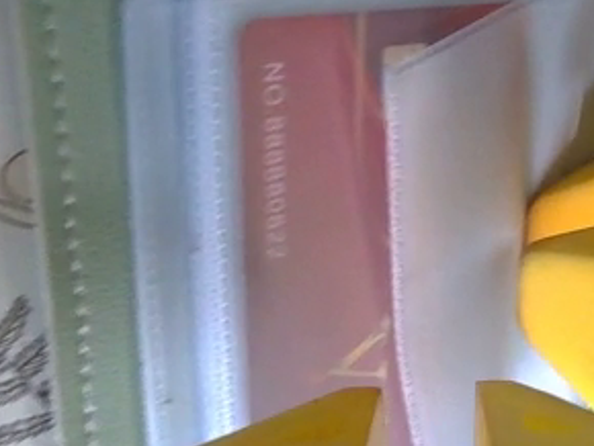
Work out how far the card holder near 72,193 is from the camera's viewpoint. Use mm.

About 109 millimeters

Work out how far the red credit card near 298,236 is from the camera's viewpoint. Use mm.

About 123 millimeters

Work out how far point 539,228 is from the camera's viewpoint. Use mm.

About 145 millimeters

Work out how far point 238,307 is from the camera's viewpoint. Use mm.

About 122 millimeters

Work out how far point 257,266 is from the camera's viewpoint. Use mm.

About 121 millimeters

